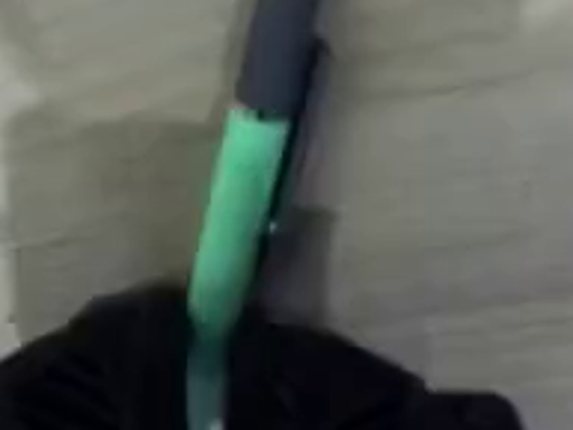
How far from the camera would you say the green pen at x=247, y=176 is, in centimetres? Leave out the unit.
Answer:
18.2
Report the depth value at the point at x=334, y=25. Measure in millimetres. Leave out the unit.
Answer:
180
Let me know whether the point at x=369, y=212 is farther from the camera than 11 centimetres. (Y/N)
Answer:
Y
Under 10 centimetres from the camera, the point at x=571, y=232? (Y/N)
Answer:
N
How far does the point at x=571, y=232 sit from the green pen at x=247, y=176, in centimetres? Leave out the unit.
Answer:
6.2
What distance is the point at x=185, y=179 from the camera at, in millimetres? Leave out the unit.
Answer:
193
